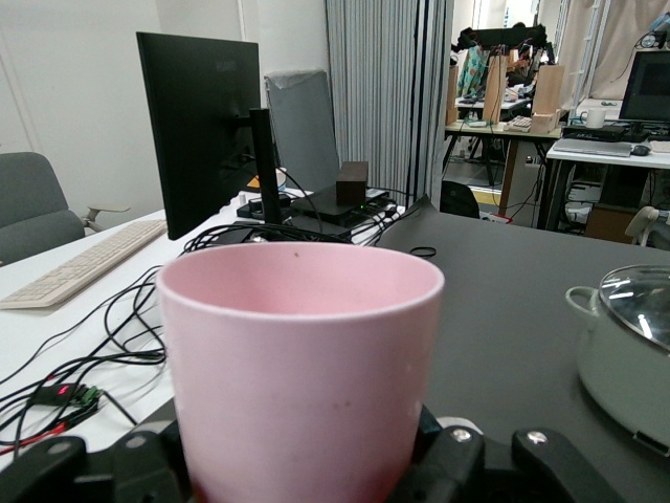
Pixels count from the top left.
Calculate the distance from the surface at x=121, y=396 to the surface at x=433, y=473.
Close to 23.2in.

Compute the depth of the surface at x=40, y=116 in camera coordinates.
That's 74.0in.

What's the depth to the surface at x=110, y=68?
The depth is 82.5in.

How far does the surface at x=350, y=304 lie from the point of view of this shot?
That's 6.9in.

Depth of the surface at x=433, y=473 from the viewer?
Close to 4.3in.

